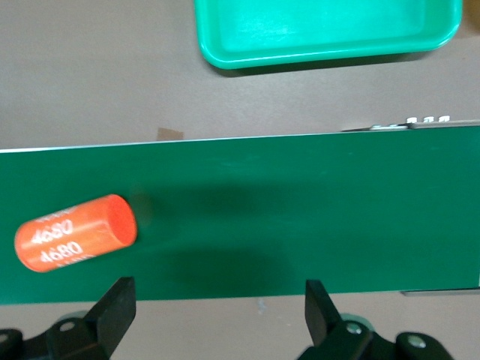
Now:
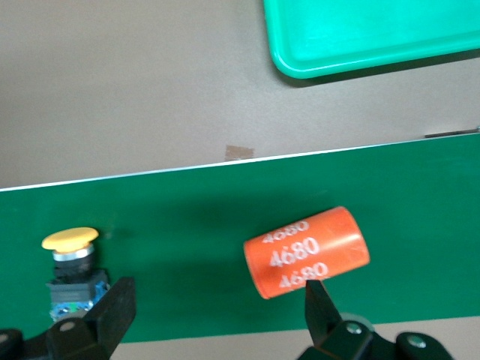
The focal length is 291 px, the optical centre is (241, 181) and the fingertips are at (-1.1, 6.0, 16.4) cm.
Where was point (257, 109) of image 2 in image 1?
[188, 95]
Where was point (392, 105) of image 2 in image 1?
[313, 100]
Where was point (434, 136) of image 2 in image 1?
[349, 131]
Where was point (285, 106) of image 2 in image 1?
[214, 94]
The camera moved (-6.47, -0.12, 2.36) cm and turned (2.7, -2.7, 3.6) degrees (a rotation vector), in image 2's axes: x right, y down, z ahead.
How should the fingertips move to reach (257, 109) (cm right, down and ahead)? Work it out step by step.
Match in image 1: (188, 95)
Lens distortion: small
With the camera's turn undone = (188, 95) rotated by (-2.7, 2.7, -3.6) degrees = (198, 113)
Disparity in x = 198 − 257 = -59 px
Pixels from centre = 198 − 241 = -43 px
Depth = (focal length × move right − pixels from centre × move ahead) / disparity = (291 × (-6.47) − (-43) × 2.36) / (-59) = (-1882.77 − (-101.48)) / (-59) = -1781.29 / (-59) = 30.2 cm
Right of the camera = (x − centre x) × depth / focal length = (257 − 241) × 30.2 / 291 = 1.7 cm
Down from the camera = (y − centre y) × depth / focal length = (109 − 181) × 30.2 / 291 = -7.5 cm
From the fingertips = (right, down, depth) − fingertips = (1.7, -7.5, 30.2) − (-1.1, 6.0, 16.4) = (2.8, -13.5, 13.8) cm
Between the fingers? no
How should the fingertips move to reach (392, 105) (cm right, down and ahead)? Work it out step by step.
Match in image 1: (313, 100)
Lens distortion: small
With the camera's turn undone = (313, 100) rotated by (-2.7, 2.7, -3.6) degrees = (322, 109)
Disparity in x = 322 − 392 = -70 px
Pixels from centre = 322 − 241 = 81 px
Depth = (focal length × move right − pixels from centre × move ahead) / disparity = (291 × (-6.47) − 81 × 2.36) / (-70) = (-1882.77 − 191.16) / (-70) = -2073.93 / (-70) = 29.6 cm
Right of the camera ≈ 15.5 cm
Down from the camera ≈ -7.8 cm
From the fingertips = (right, down, depth) − fingertips = (15.5, -7.8, 29.6) − (-1.1, 6.0, 16.4) = (16.6, -13.8, 13.2) cm
Between the fingers? no
